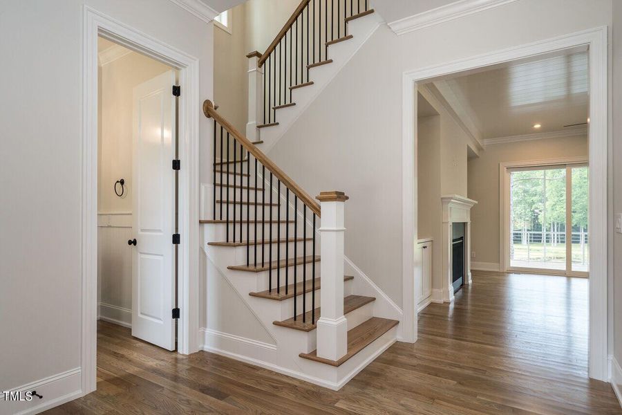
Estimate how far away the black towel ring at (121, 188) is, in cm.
377.7
